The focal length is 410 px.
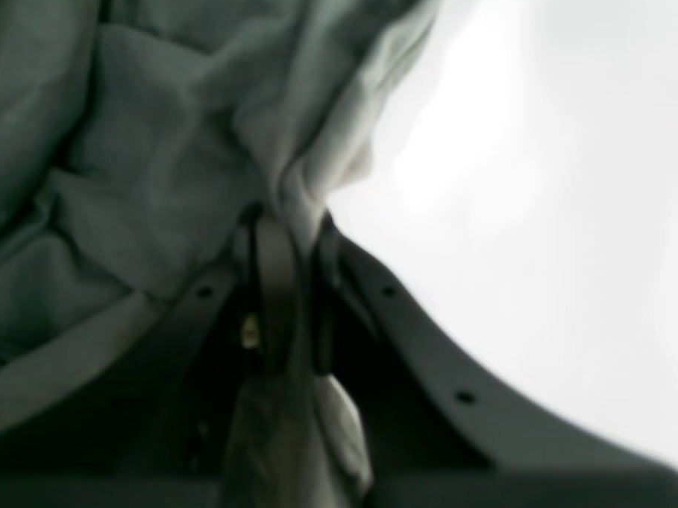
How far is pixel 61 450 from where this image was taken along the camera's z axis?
1.73 inches

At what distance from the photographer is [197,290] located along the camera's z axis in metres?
0.081

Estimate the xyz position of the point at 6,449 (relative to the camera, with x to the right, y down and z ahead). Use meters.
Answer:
(-0.038, 0.023, 0.043)

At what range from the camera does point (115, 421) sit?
4.9 cm

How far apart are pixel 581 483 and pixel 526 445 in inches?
0.43

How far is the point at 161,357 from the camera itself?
0.062 m

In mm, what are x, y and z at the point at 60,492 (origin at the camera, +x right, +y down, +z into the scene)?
(-25, 21, 34)

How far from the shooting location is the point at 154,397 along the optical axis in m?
0.053

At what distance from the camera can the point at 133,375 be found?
0.189ft

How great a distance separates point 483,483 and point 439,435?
0.018 metres

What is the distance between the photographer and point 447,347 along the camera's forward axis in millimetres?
69

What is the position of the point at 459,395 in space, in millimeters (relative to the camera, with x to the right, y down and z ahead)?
(17, 20, 60)

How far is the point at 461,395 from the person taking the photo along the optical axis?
6.0cm

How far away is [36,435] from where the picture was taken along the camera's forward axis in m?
0.046
